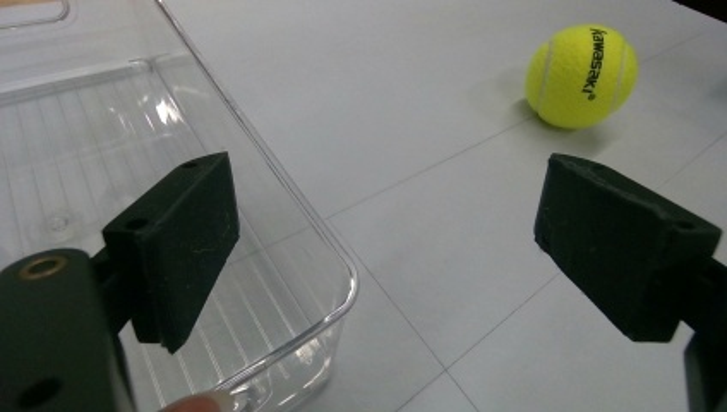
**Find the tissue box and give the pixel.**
I'd need a view that shows the tissue box, and this one doesn't.

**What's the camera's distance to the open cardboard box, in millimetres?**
I can't answer that: there isn't an open cardboard box in the photo.

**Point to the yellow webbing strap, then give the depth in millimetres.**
This image doesn't seem to have a yellow webbing strap in it.

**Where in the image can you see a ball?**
(582,76)

